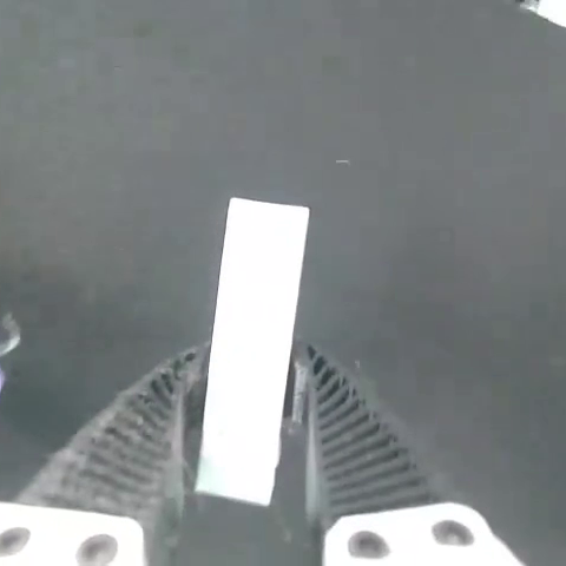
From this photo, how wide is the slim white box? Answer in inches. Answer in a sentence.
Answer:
The breadth of the slim white box is about 0.7 inches.
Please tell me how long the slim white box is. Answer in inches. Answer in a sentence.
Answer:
The real-world length of the slim white box comes to approximately 2.7 inches.
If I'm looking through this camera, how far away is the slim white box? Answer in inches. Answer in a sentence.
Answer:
The z-distance from the camera to the slim white box is 4.8 inches.
